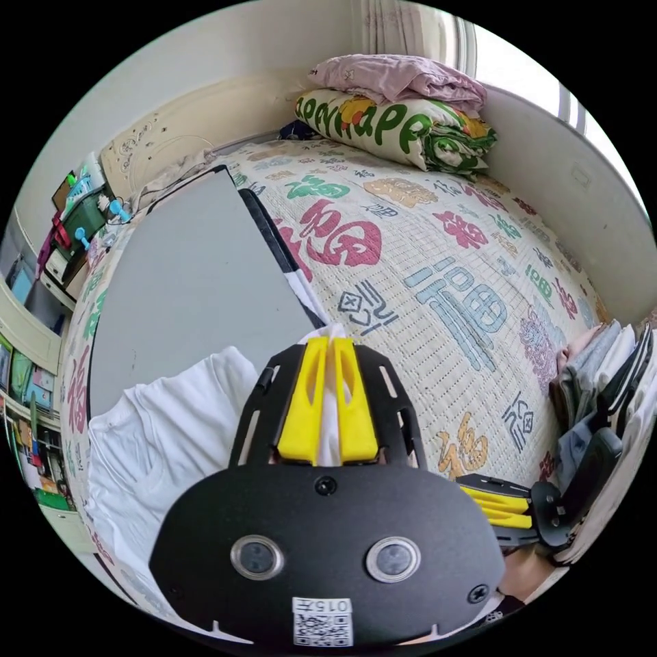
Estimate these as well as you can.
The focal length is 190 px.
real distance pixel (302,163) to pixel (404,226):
0.75 meters.
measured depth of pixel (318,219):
0.48 meters.
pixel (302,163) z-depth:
0.77 meters.
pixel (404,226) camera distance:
0.47 meters.
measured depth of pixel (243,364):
0.26 meters.
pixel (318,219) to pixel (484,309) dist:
0.48 meters.
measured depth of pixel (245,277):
0.36 meters.
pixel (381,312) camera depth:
0.34 meters.
